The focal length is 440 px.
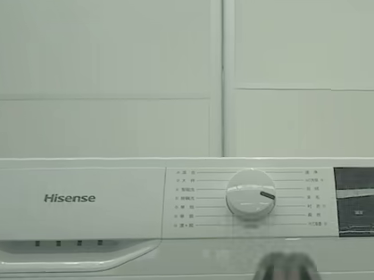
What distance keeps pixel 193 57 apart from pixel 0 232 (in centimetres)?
71.5

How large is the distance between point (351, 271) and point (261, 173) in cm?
15.6

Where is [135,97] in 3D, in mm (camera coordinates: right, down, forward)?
(-118, -98, 1134)

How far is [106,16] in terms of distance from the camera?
1.19 m

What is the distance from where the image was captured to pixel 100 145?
1147 millimetres

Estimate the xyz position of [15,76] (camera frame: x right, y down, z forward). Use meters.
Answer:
(-0.407, -0.147, 1.193)

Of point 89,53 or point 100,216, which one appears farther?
point 89,53

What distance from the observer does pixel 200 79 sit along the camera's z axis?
1115 millimetres

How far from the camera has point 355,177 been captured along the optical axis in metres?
0.50

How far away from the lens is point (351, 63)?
1079 mm

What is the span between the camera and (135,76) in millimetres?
1139

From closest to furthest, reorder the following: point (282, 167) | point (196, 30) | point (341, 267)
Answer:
point (341, 267), point (282, 167), point (196, 30)

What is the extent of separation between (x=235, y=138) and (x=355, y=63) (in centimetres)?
35.5

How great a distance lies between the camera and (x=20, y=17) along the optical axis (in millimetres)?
1230

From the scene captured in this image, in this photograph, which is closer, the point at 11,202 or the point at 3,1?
the point at 11,202

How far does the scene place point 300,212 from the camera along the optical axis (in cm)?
49.3

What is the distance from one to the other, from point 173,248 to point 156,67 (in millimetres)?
706

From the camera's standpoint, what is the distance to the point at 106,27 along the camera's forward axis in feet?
3.88

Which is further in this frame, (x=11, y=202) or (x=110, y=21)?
(x=110, y=21)

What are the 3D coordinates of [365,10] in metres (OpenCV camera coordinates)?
(0.447, -0.329, 1.101)

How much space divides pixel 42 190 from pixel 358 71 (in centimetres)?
82.0

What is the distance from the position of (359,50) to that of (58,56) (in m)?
0.74

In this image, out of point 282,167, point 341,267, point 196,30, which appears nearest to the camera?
point 341,267
